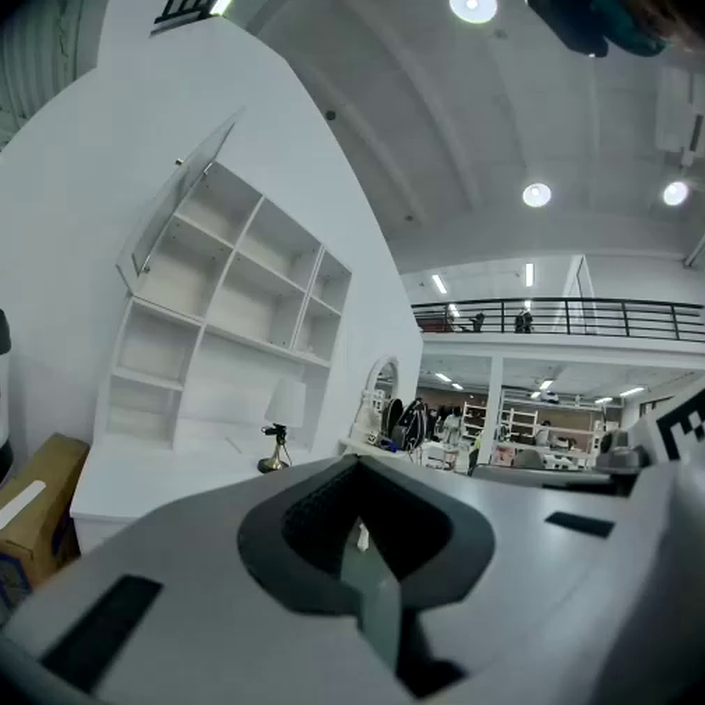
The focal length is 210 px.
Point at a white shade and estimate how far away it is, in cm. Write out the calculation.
Position in the image: (288, 401)
Opposite edges: (283, 424), (290, 379)
Size in pixels = sqrt((290 - 283)^2 + (424 - 379)^2) = 46 px
Real size ≈ 18.3 cm
Distance from the camera = focal length * real size / size in pixels = 210 * 18.3 / 46 = 83.5 cm
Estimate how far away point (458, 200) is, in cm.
462.4
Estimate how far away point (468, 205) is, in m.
4.689
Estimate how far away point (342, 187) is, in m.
1.628
